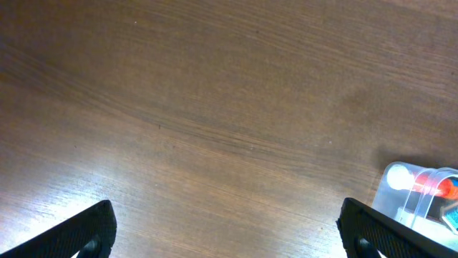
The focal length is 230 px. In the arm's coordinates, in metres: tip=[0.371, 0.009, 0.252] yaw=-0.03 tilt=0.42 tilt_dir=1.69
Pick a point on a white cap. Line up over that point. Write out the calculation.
White cap: at (399, 178)
Where the gripper would land: (240, 145)
Error right in the picture ≈ 0.218 m
Error up in the picture ≈ -0.038 m
Picture right, in the arm's axes = (cos(yaw), sin(yaw)) = (cos(-0.03), sin(-0.03)) = (1.000, -0.030)
Picture up, in the arm's axes = (-sin(yaw), cos(yaw)) = (0.030, 1.000)
Move = error right × picture right + error up × picture up = 0.218 × (1.000, -0.030) + (-0.038) × (0.030, 1.000) = (0.217, -0.045) m
New position = tip + move = (0.371, 0.009) + (0.217, -0.045) = (0.588, -0.036) m
Distance to move = √(0.217² + (-0.045)²) = 0.222 m
Already lined up (within 0.02 m)? 0.222 ≥ 0.02, so no
